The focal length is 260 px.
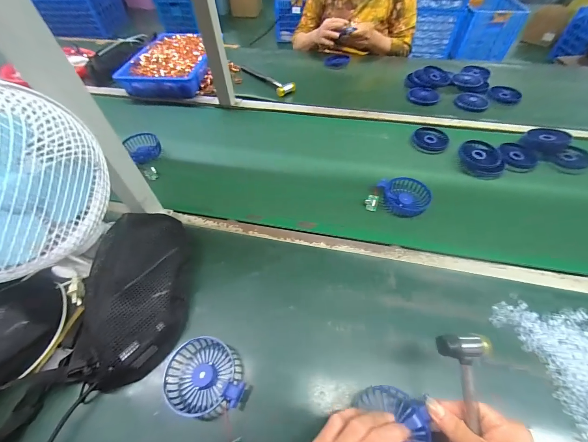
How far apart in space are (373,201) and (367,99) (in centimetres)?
76.2

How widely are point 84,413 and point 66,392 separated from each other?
0.04m

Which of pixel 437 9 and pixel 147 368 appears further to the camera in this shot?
pixel 437 9

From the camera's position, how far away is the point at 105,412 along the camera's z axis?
0.35 meters

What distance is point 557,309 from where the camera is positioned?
1.322 ft

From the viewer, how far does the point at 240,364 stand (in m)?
0.39

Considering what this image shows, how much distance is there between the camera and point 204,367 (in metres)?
0.36

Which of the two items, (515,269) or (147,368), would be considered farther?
(515,269)

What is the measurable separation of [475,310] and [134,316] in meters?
0.50

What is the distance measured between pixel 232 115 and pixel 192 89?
0.14 m

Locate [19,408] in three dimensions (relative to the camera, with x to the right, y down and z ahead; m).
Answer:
(-0.358, 0.244, 0.344)

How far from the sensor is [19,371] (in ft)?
1.19

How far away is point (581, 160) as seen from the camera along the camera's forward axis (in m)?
0.57

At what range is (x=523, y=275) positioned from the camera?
444 millimetres

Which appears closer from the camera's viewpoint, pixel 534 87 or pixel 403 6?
pixel 403 6

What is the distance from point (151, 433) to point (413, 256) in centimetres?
46.2

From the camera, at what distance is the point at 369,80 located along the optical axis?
41.54 inches

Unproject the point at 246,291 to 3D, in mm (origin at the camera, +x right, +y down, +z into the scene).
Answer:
(-80, 119, 447)

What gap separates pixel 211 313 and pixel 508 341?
0.45 meters

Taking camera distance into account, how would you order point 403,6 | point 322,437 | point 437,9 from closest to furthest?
point 322,437 → point 403,6 → point 437,9

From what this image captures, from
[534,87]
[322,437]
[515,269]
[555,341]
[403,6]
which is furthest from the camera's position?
[534,87]

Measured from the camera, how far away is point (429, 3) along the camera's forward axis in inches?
83.14

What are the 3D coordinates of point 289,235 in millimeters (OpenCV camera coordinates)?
(-9, 28, 502)
